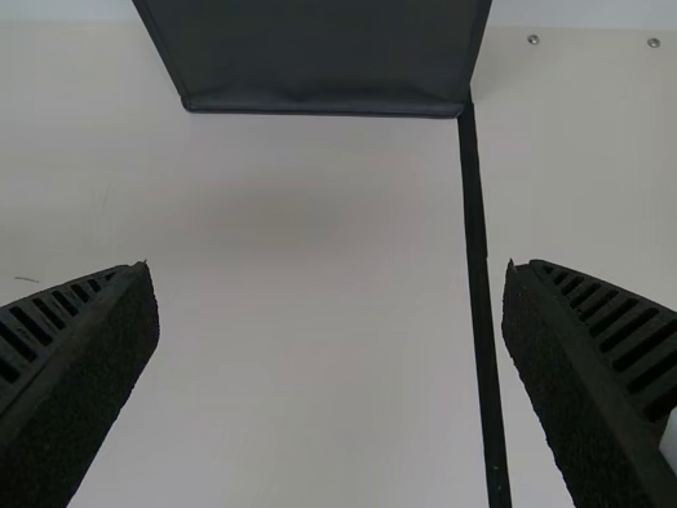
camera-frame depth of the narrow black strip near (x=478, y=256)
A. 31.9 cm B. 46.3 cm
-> B
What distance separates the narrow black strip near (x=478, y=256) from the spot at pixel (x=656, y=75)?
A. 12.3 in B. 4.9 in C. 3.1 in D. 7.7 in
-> A
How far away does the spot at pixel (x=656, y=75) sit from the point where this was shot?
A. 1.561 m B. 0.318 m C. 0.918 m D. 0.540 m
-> D
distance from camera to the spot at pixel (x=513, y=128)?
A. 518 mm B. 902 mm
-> A
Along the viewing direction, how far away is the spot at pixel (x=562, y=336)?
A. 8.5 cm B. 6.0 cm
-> A
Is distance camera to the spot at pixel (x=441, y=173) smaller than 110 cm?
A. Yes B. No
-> A
